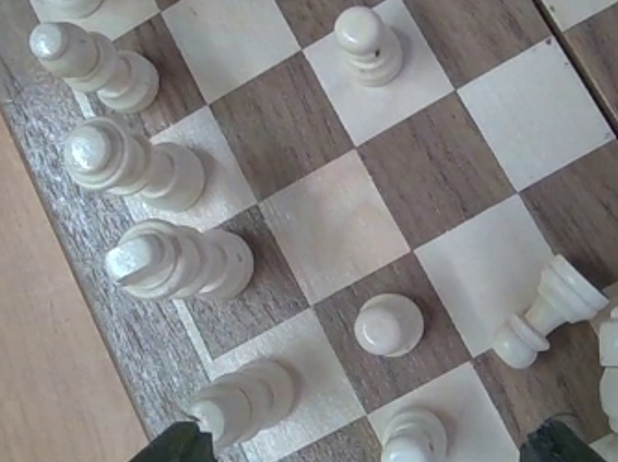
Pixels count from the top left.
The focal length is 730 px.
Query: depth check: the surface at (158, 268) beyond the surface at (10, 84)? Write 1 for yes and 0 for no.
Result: 0
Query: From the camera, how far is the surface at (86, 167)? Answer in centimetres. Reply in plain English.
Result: It's 15.2cm away.
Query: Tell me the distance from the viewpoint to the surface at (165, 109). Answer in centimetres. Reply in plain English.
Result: Roughly 20.1cm.
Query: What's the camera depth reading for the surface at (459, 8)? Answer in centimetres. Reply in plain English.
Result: The surface at (459, 8) sits about 18.4cm away.
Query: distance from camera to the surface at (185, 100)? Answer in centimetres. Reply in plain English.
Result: The depth is 20.0cm.
